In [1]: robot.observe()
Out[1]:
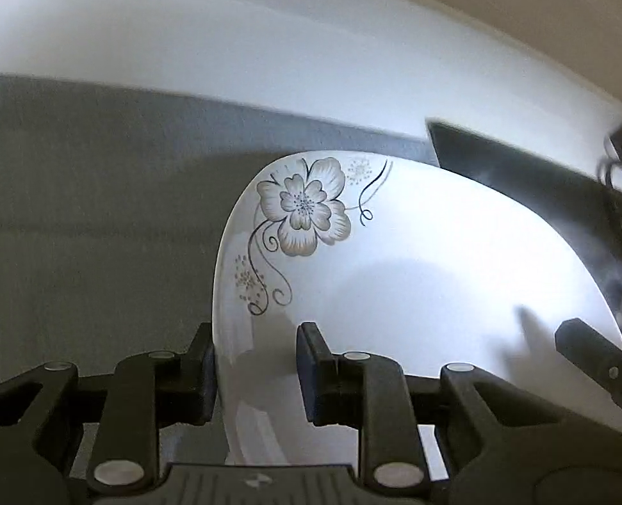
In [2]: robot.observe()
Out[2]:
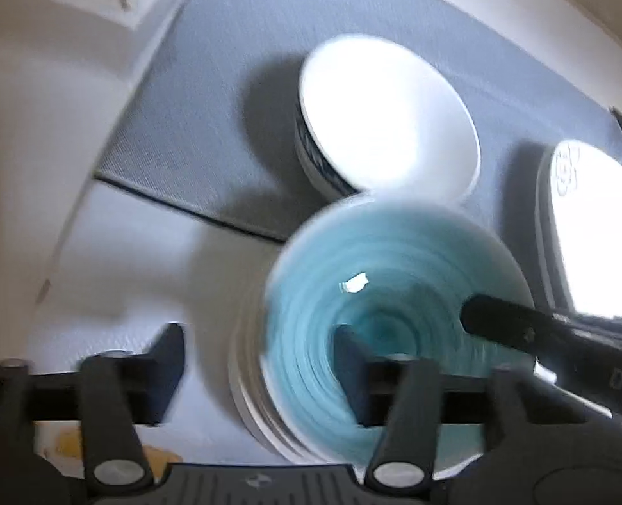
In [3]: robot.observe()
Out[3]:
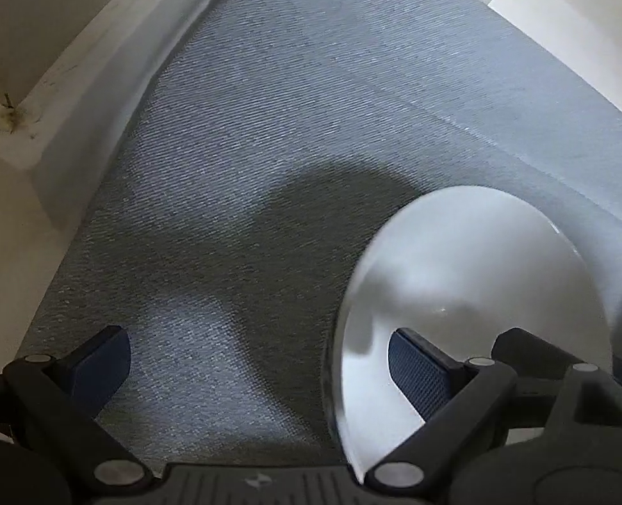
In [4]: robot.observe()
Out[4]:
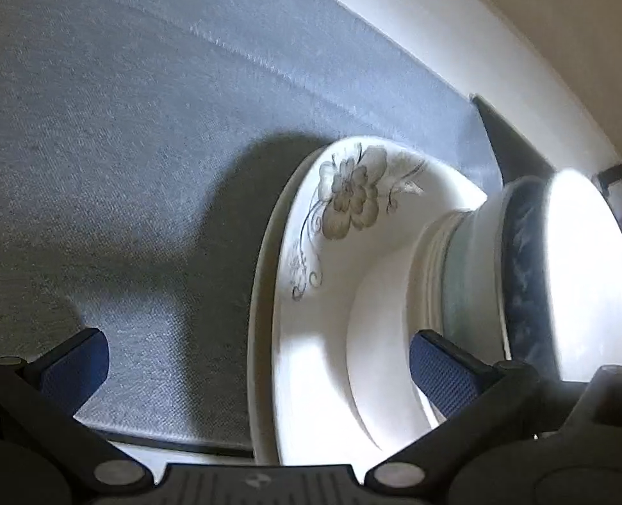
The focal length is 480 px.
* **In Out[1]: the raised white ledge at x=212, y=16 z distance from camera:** 308 mm
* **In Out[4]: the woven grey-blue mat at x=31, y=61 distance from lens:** 166 mm
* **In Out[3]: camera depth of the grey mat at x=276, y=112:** 191 mm
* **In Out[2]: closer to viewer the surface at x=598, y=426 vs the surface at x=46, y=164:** the surface at x=598, y=426
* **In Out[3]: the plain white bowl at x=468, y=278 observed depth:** 177 mm
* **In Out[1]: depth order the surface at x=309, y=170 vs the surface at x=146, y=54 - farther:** the surface at x=146, y=54
